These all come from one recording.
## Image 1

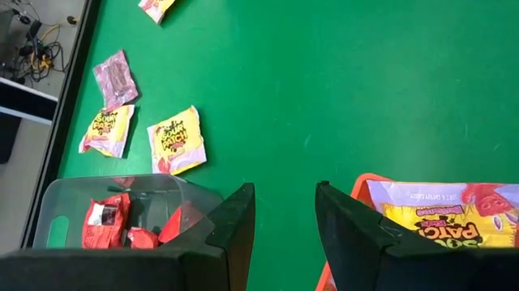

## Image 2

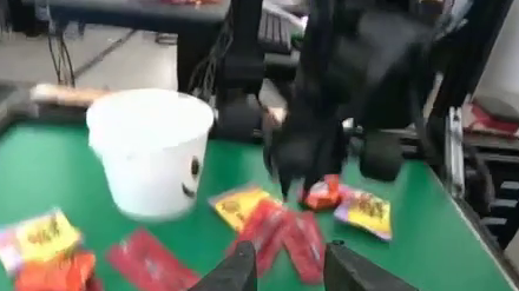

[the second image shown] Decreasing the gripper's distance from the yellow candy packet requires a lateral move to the right.
